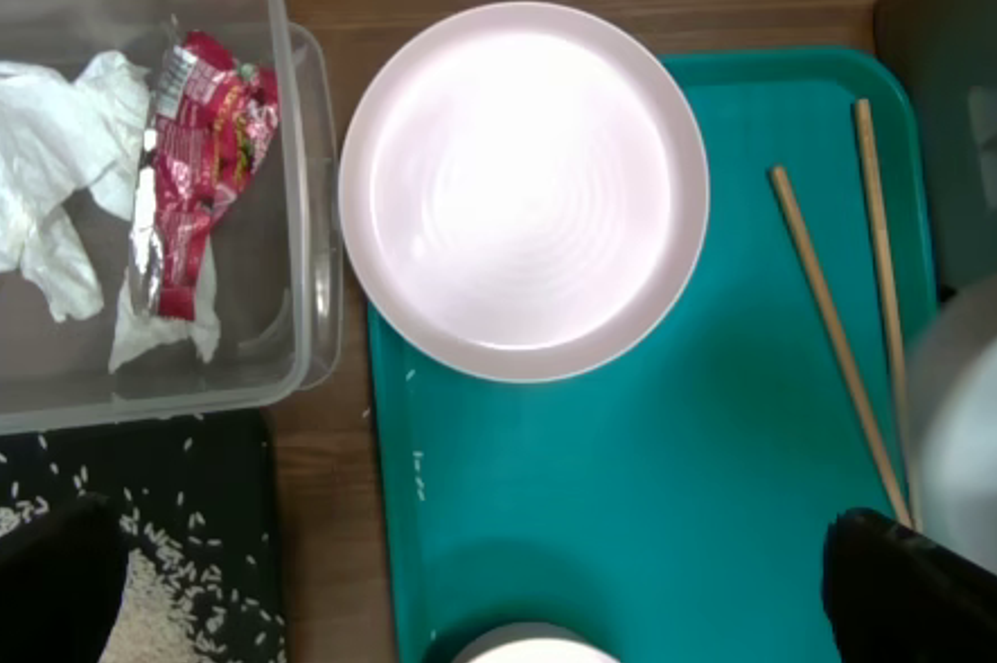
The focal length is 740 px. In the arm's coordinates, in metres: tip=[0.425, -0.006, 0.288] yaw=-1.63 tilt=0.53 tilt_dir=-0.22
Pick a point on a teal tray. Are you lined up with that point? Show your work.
Teal tray: at (639, 488)
Where the gripper would land: (425, 375)
Gap right in the image ≈ 0.116 m
Gap up in the image ≈ -0.060 m
Image right, in the arm's axes = (cos(yaw), sin(yaw)) = (cos(-1.63), sin(-1.63)) = (-0.059, -0.998)
Image up, in the arm's axes = (-sin(yaw), cos(yaw)) = (0.998, -0.059)
Move = gap right × image right + gap up × image up = 0.116 × (-0.059, -0.998) + (-0.060) × (0.998, -0.059) = (-0.067, -0.112) m
Goal = tip + move = (0.425, -0.006) + (-0.067, -0.112) = (0.358, -0.118) m
Length of the move = √((-0.067)² + (-0.112)²) = 0.131 m
Lined up (within 0.02 m)? 0.131 ≥ 0.02, so no
